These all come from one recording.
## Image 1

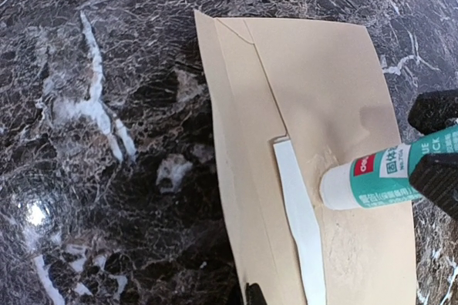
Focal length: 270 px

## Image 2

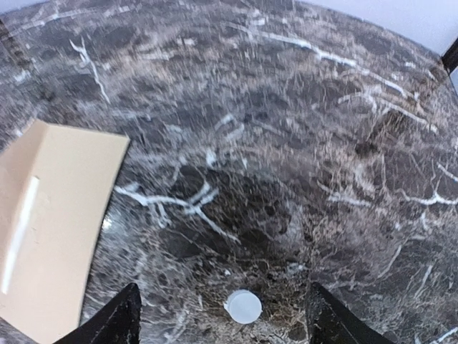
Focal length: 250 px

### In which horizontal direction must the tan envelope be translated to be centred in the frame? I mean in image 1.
left

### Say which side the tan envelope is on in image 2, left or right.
left

